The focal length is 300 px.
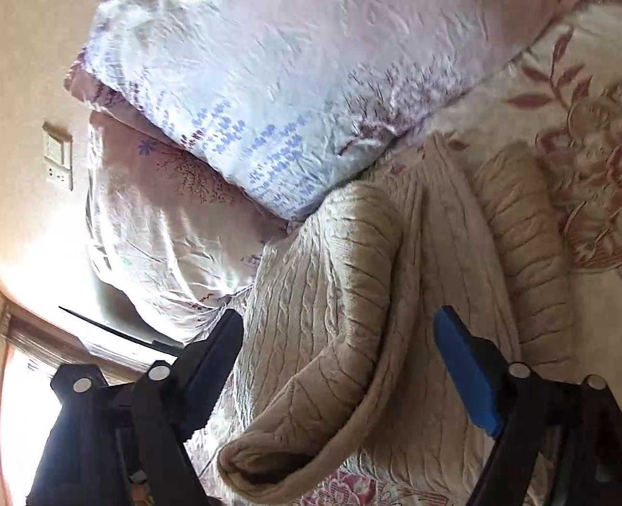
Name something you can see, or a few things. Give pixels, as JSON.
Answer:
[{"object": "bright window", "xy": [26, 402]}, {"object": "sweater", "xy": [320, 256]}, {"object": "wall socket", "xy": [58, 155]}]

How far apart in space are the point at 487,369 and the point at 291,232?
0.299 metres

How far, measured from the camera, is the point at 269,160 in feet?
0.897

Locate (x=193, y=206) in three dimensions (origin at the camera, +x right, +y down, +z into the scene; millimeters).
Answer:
(-144, -54, 340)

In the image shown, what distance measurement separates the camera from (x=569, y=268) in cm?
10.6

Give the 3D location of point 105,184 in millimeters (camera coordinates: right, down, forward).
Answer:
(-288, -88, 332)

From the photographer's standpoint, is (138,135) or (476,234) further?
(138,135)

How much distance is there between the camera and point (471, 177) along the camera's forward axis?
149mm

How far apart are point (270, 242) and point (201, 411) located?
1.042 ft

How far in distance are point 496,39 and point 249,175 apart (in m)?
0.267

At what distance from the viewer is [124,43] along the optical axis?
0.200 m

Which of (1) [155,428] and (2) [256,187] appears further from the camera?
(2) [256,187]

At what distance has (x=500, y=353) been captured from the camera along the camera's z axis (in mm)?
75

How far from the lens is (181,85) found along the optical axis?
0.216 m

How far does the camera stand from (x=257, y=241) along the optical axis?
376 mm

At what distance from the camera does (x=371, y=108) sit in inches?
8.21

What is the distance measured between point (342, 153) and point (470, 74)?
0.133m
